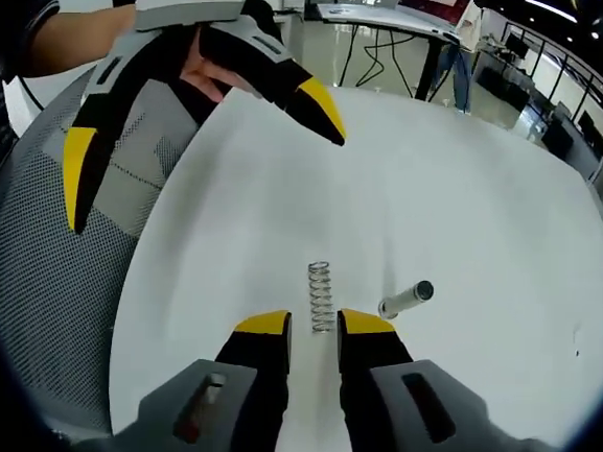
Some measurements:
Q1. What's the 3D distance the spring located at x=320, y=285 to point x=327, y=226? Tell me briefly.
A1. Best guess: 5.2 centimeters.

Q2. How far from the camera would you say point x=420, y=334 is? Answer in a sentence.
A2. I'd estimate 13.6 centimeters.

Q3. depth from camera for the spring located at x=320, y=285
Tell me briefly.
A3. Somewhere near 15.9 centimeters.

